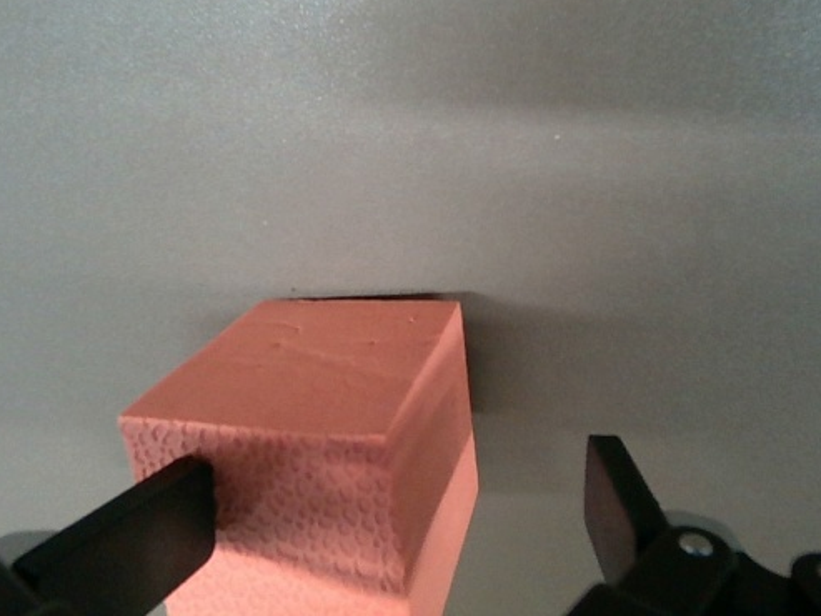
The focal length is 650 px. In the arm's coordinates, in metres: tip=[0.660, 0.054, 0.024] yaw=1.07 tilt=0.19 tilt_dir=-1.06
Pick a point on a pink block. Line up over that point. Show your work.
Pink block: at (323, 408)
Spot straight below the gripper: (397, 467)
Gap right in the picture: about -0.010 m
Gap up in the picture: about 0.031 m
Picture right, in the arm's axes = (cos(yaw), sin(yaw)) = (cos(1.07), sin(1.07)) = (0.480, 0.877)
Picture up, in the arm's axes = (-sin(yaw), cos(yaw)) = (-0.877, 0.480)
Move = gap right * picture right + gap up * picture up = -0.010 * (0.480, 0.877) + 0.031 * (-0.877, 0.480) = (-0.032, 0.006) m
Goal = tip + move = (0.660, 0.054) + (-0.032, 0.006) = (0.628, 0.060) m
Length of the move = sqrt((-0.032)^2 + 0.006^2) = 0.033 m
Lined up to begin with (within 0.02 m)? 0.033 >= 0.02, so no
